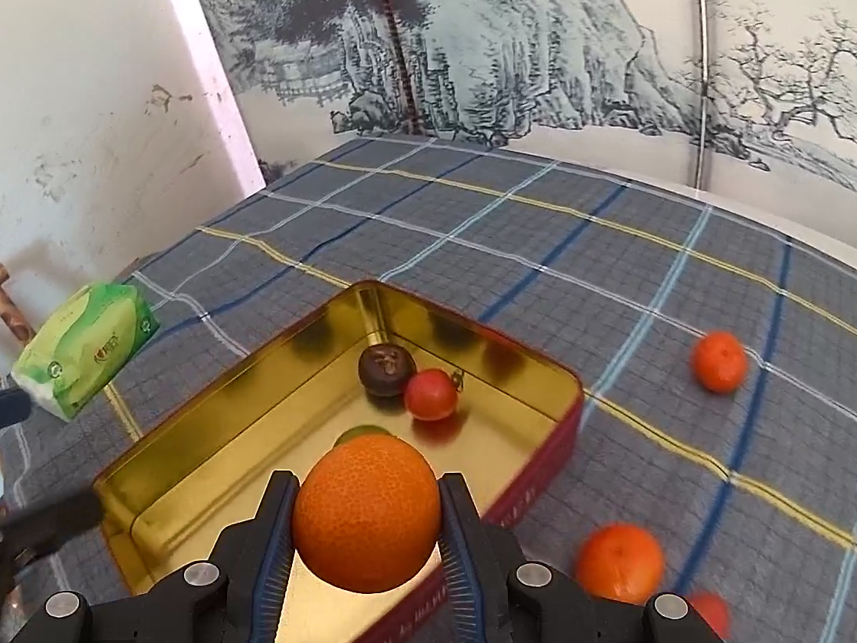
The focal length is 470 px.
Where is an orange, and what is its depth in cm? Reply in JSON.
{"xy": [364, 525], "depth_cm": 9.8}
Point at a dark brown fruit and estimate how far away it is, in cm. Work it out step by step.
Location: (385, 365)
Endpoints: (387, 343), (387, 397)
Span in pixels = 397 - 343 = 54 px
True span: about 3.5 cm
Distance = focal length * true span / span in pixels = 470 * 3.5 / 54 = 30.5 cm
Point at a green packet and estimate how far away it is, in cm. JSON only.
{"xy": [100, 324], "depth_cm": 37.8}
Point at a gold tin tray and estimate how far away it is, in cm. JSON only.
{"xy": [194, 477], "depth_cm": 29.2}
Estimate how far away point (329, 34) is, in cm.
72.3
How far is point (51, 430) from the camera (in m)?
0.363
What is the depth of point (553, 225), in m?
0.422
